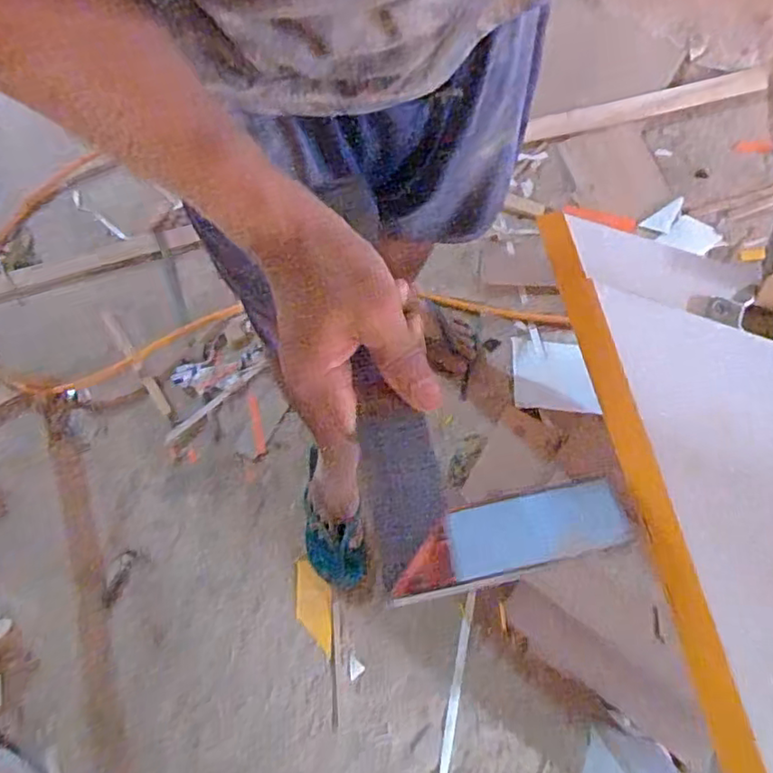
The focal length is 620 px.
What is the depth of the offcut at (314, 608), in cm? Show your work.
Edge pixels: (303, 557), (331, 658)
True size ≈ 18.0 cm
Size in the image = √((331 − 303)² + (658 − 557)²) = 105 px
Distance from the camera = focal length × true size / size in the image = 620 × 18.0 / 105 = 106.3 cm
